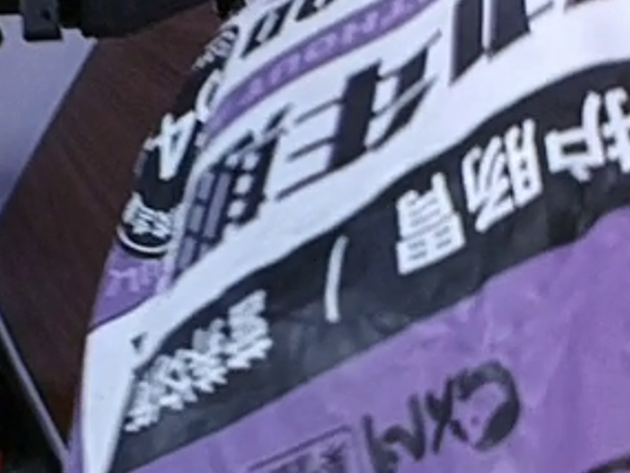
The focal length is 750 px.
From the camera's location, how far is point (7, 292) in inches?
21.01

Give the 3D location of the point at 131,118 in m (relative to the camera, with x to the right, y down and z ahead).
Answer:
(-0.122, -0.081, 0.492)

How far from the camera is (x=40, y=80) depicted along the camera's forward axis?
59.4cm

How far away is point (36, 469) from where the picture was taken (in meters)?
0.437

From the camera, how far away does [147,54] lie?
504 mm

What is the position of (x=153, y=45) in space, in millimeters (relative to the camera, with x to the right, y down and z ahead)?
(-110, -134, 502)

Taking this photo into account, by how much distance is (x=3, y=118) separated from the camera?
59.3cm

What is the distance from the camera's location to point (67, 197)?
0.514m

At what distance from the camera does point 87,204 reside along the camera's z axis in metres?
0.493

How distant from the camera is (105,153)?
498mm

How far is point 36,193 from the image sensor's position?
0.549m
